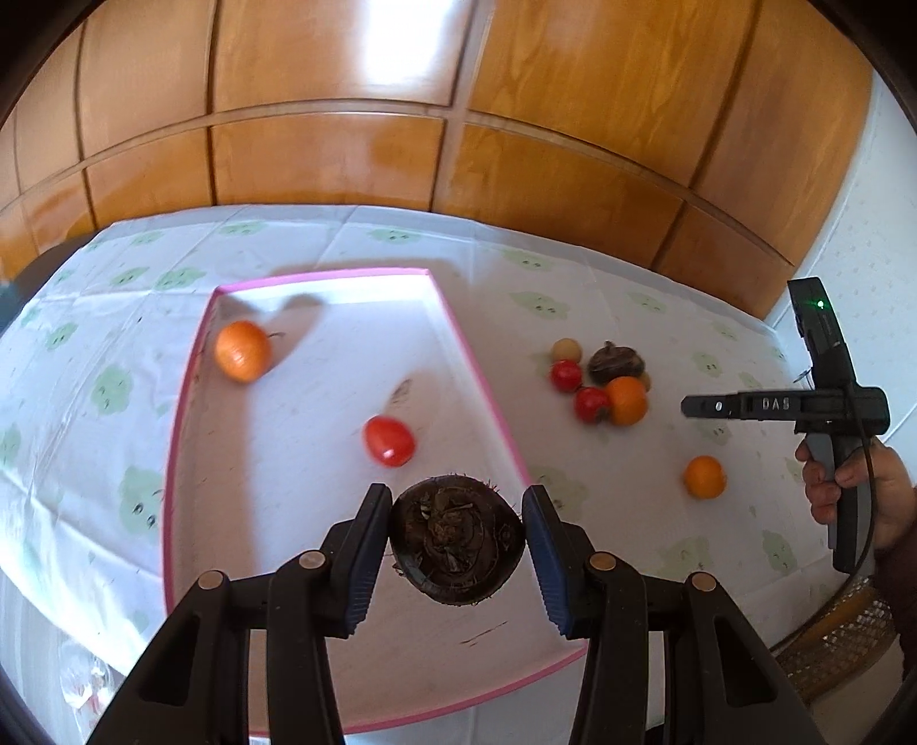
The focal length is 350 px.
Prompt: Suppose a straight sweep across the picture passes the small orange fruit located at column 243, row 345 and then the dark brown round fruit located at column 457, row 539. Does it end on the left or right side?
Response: right

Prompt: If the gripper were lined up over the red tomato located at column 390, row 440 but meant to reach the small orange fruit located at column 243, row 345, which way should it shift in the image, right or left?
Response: left

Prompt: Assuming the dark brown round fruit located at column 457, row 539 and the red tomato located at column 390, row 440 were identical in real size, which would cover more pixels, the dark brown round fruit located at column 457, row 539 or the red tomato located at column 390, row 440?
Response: the dark brown round fruit

